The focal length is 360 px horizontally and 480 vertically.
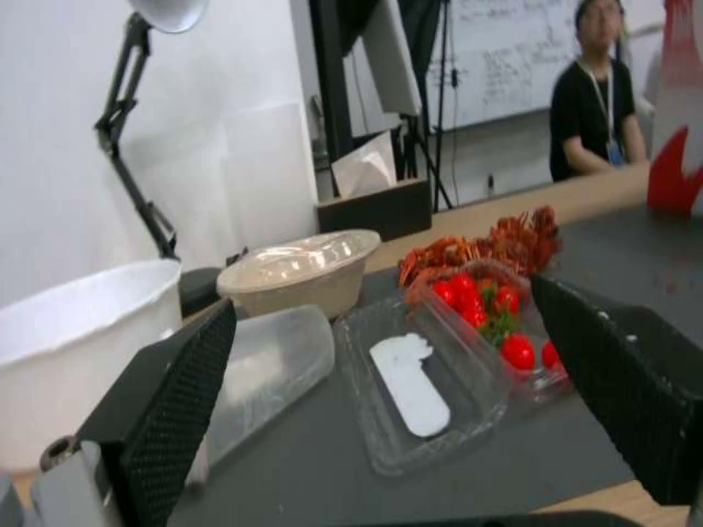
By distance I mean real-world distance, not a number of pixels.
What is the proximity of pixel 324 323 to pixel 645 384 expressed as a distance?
28.2 centimetres

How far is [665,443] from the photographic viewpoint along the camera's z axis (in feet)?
0.230

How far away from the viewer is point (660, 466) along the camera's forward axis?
71 millimetres

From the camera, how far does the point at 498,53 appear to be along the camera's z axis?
2506mm

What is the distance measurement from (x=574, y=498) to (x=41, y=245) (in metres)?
0.958

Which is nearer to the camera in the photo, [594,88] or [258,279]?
[258,279]

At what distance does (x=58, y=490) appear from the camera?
0.060 m

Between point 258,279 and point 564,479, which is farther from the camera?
point 258,279

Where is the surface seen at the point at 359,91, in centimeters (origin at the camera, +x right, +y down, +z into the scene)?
(5.6, -99.4, 265.4)

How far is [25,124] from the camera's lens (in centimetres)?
68.8

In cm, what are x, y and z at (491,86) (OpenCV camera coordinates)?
(101.1, -98.6, 254.8)

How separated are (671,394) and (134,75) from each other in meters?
0.679

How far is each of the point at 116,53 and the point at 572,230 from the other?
2.851 feet

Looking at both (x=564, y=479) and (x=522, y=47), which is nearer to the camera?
(x=564, y=479)

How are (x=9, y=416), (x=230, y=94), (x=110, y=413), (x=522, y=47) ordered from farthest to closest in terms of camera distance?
(x=522, y=47) → (x=230, y=94) → (x=9, y=416) → (x=110, y=413)

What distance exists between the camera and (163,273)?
1.536ft

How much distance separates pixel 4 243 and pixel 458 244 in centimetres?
90.2

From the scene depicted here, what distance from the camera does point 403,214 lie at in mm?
711

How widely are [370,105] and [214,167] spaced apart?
212.3 centimetres

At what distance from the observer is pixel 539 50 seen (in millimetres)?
2531

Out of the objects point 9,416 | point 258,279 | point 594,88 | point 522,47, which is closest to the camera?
point 9,416

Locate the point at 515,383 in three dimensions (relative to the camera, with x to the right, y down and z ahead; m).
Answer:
(0.123, 0.065, 0.266)

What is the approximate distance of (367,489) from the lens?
24.3 cm
